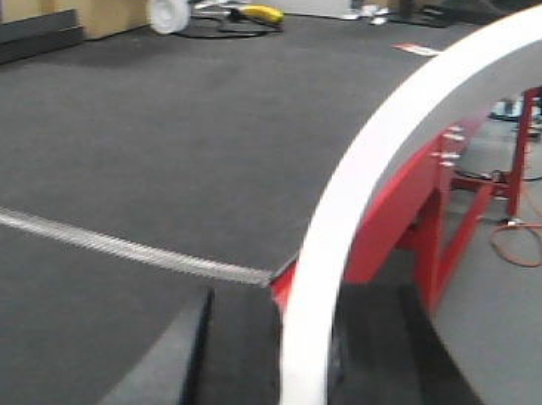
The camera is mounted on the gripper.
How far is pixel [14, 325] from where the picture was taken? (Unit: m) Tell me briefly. 0.69 metres.
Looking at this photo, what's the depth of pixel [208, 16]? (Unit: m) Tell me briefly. Around 2.23 metres.
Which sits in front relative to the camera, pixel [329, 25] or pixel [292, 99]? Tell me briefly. Closer: pixel [292, 99]
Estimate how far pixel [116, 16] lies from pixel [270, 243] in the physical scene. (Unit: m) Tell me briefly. Approximately 1.29 metres.
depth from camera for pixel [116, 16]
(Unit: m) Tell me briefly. Close to 1.92 metres.
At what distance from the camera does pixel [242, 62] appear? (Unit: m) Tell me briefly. 1.67 metres or so.
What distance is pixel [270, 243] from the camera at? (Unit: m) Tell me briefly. Depth: 0.83 metres.
